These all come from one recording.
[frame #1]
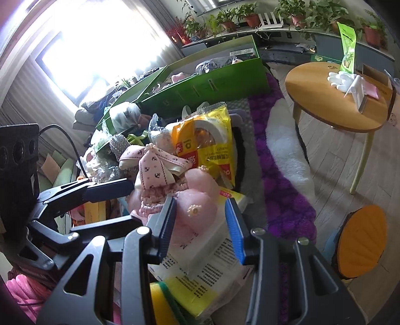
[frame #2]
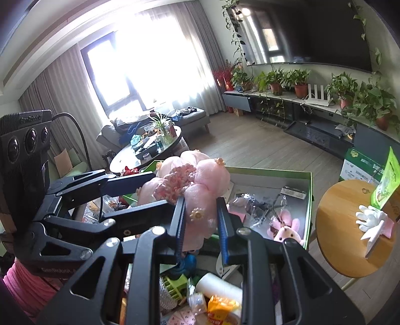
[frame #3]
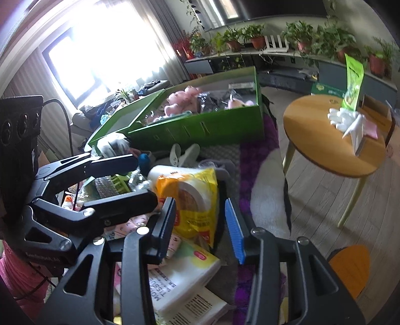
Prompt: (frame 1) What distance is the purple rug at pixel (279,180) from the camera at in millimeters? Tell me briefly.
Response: 145 millimetres from the camera.

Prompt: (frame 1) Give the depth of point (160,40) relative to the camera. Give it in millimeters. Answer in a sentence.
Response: I'd estimate 1965 millimetres.

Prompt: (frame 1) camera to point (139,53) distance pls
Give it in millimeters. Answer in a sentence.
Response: I'd estimate 1975 millimetres.

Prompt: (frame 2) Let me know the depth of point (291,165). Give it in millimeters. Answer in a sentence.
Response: It's 1117 millimetres away.

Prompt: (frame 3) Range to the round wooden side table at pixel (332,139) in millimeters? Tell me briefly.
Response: 295 millimetres or so.

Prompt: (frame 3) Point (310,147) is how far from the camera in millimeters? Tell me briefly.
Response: Depth: 317 millimetres.

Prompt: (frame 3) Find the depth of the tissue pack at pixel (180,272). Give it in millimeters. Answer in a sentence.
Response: That's 124 millimetres.

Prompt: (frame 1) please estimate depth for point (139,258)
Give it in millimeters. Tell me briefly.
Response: Depth: 55 millimetres.

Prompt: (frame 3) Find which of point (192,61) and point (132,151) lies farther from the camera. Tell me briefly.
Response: Probably point (192,61).

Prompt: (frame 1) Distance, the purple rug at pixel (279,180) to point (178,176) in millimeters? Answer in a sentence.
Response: I'd say 104 millimetres.

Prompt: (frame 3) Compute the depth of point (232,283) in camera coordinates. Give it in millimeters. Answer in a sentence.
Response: Point (232,283) sits about 122 millimetres away.

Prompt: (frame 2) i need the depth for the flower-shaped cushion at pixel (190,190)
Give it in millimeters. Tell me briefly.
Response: Depth: 112 millimetres.

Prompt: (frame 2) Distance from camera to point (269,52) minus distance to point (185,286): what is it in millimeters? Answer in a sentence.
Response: Point (269,52) is 1069 millimetres farther back.

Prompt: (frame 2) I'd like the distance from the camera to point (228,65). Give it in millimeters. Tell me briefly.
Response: Maybe 2026 millimetres.

